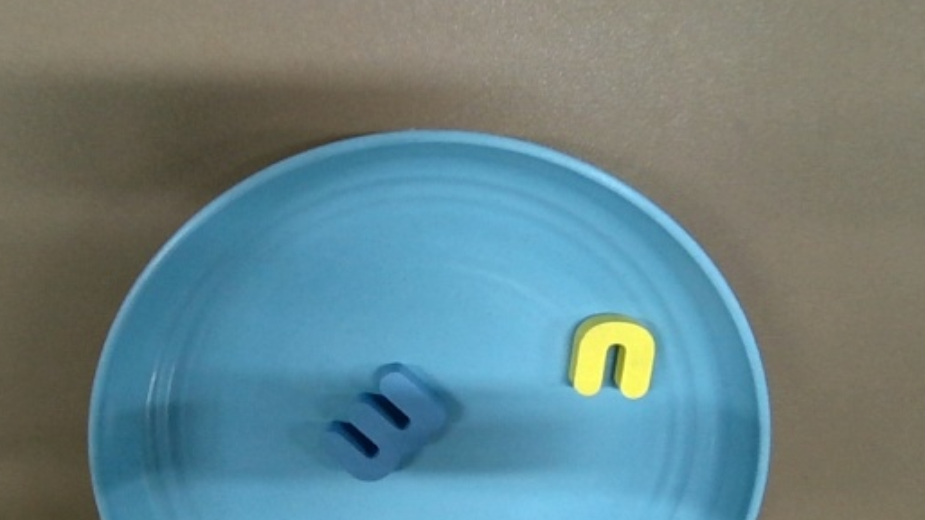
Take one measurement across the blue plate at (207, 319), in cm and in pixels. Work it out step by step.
Physical size ≈ 19.4 cm
Edges: (89, 431), (771, 431)
Size in the image = 771 - 89 = 682 px
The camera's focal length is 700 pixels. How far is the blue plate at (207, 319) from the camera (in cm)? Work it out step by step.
Distance = focal length * physical size / size in the image = 700 * 19.4 / 682 = 19.9 cm
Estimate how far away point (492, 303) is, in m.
0.209
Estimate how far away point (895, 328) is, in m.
0.217
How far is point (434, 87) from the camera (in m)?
0.194
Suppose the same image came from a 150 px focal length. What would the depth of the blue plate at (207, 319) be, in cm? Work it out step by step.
Distance = focal length * physical size / size in the image = 150 * 19.4 / 682 = 4.3 cm
